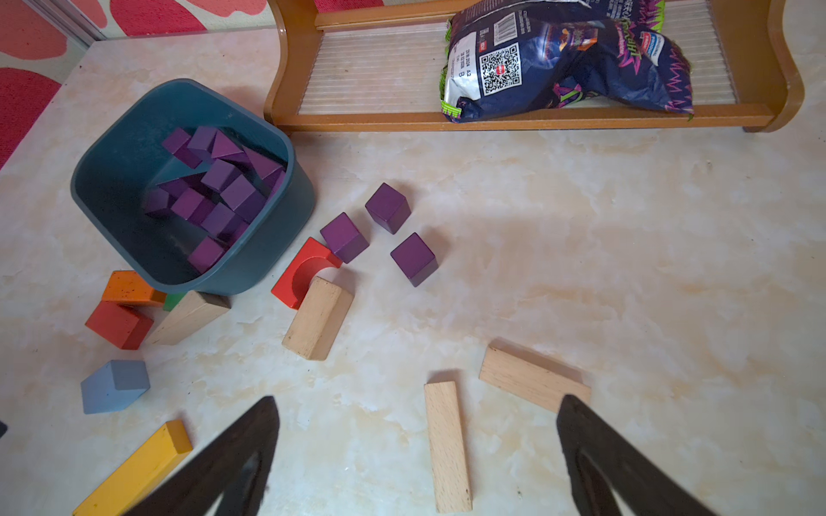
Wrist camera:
up/down move to align with the rack at <536, 121> (tool frame) (centimetres; positive means down): -6.6
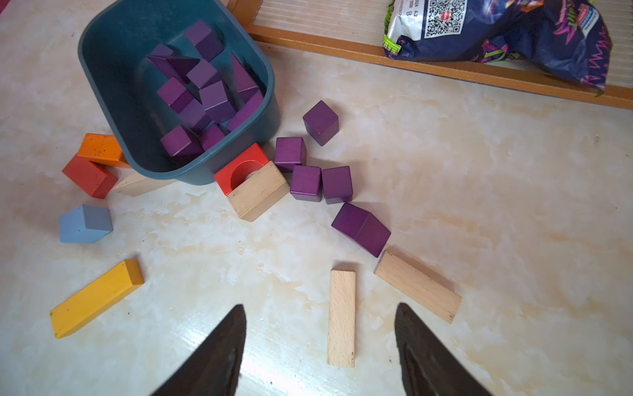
up/down move to align with the plain tan block at <341, 318> (tool frame) (centimetres; use signs: + is down): 10.5
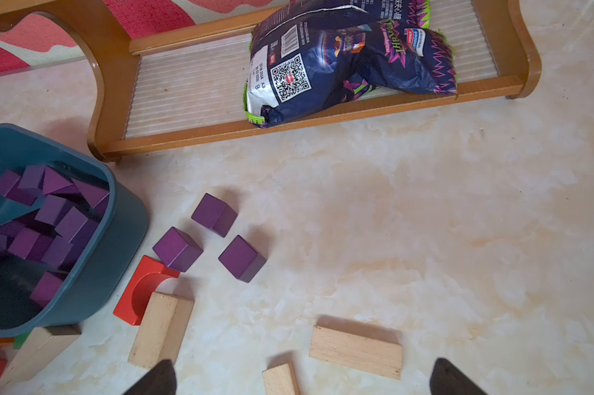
up/down move to align with the snack bag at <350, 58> (tool frame) (centimetres; count down as positive): -10.7
